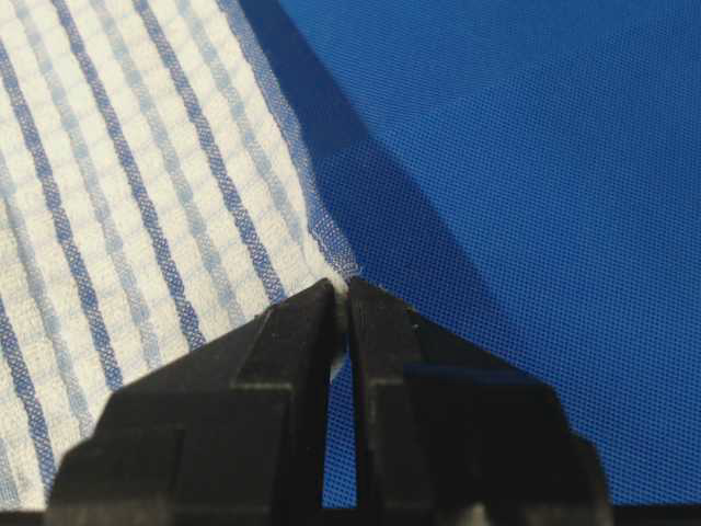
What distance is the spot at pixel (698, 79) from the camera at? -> around 23 cm
